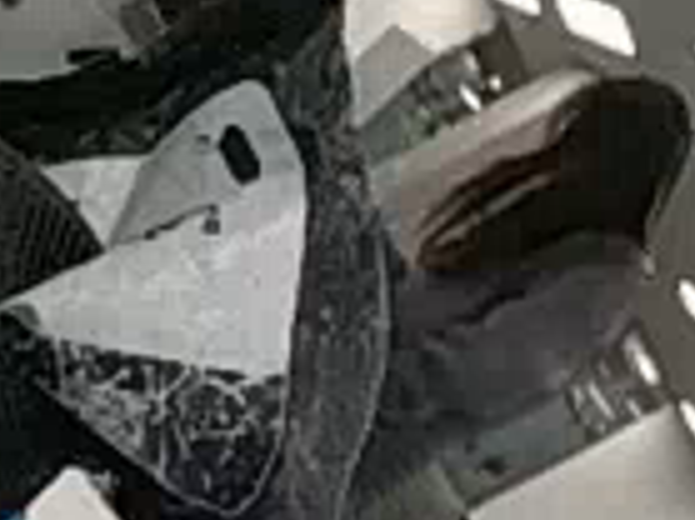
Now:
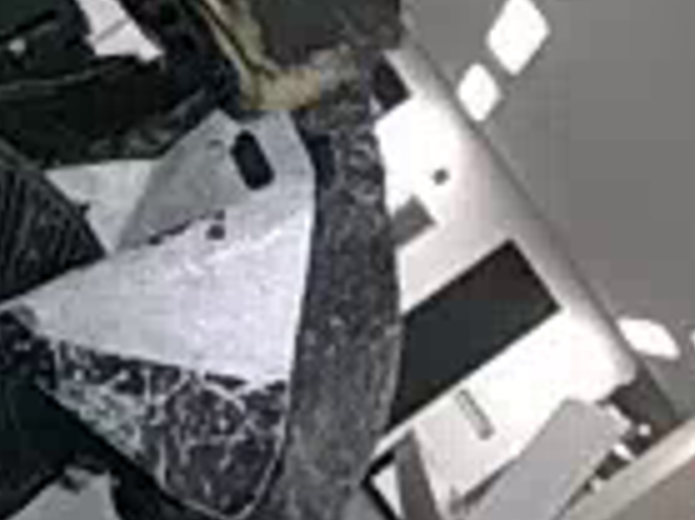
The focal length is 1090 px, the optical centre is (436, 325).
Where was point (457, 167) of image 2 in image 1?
out of view
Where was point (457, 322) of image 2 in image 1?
out of view
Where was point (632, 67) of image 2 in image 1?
out of view
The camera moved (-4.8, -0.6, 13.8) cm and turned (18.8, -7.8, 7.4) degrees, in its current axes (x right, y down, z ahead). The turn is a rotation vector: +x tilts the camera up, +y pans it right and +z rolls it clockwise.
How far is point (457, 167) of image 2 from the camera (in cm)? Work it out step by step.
Same point in image 1: out of view, so can't triangulate
Depth: about 848.9 cm
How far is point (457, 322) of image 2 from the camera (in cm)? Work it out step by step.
Same point in image 1: out of view, so can't triangulate
Depth: about 883.9 cm
